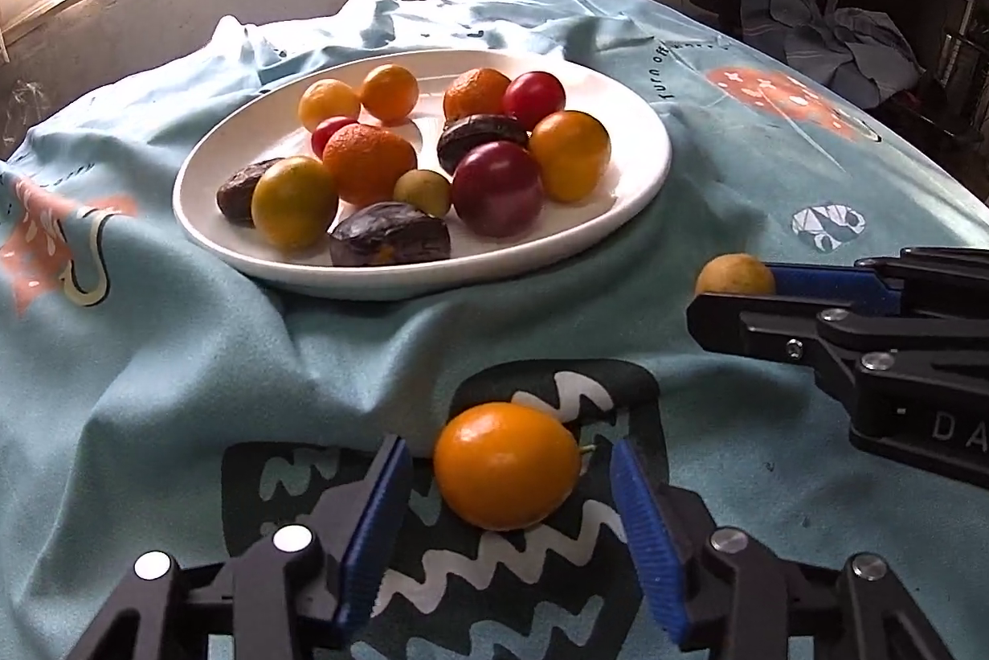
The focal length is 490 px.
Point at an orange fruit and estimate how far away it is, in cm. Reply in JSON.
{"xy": [507, 463], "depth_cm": 12.0}
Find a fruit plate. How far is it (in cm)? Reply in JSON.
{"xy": [266, 129], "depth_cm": 26.3}
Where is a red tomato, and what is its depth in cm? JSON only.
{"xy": [533, 96], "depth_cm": 21.1}
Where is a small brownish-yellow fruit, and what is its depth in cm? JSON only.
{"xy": [730, 275], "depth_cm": 13.7}
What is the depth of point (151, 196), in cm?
22.6
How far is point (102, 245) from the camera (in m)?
0.157
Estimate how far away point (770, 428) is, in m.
0.154
